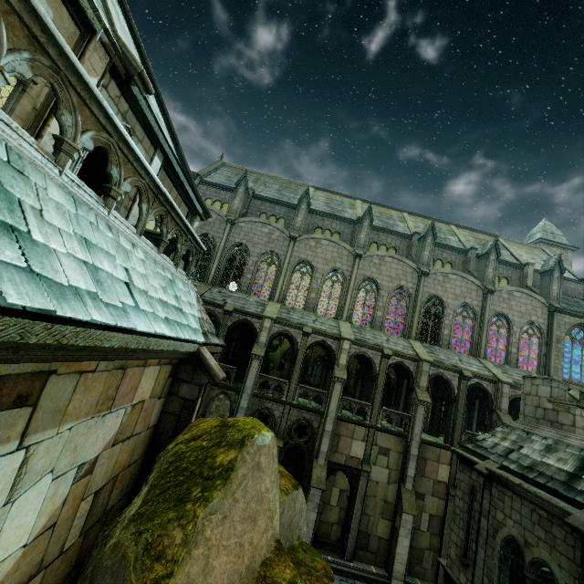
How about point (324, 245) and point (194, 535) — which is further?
point (324, 245)

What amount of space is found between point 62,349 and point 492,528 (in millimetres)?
13416

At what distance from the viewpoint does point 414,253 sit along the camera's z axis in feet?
97.1

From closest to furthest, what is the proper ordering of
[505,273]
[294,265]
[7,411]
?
[7,411] → [294,265] → [505,273]

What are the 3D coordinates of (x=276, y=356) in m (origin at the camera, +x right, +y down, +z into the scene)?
(-1.99, 8.03, 36.44)

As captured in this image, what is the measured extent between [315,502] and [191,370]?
17.0m

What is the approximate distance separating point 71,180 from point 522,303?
32680 millimetres

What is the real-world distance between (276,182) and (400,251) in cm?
1675

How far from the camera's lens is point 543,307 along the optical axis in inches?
1032

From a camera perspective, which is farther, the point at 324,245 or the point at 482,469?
the point at 324,245

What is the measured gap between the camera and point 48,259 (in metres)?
2.52

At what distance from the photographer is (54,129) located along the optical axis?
5.52 m

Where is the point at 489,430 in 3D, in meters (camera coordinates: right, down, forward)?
(14.29, 10.00, 21.12)

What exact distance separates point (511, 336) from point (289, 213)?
23.5 metres

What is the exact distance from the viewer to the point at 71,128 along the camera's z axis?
343cm

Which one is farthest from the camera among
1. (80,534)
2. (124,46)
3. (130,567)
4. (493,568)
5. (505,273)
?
(505,273)

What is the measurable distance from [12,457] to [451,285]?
95.6 ft

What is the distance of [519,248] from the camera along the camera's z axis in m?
35.0

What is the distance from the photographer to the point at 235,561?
3.75 metres

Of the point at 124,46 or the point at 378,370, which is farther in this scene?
the point at 378,370

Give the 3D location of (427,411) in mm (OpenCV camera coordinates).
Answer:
(11130, 9856, 23984)

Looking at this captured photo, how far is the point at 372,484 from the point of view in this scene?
19.7 m

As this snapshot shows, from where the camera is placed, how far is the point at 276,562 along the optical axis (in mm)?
4176
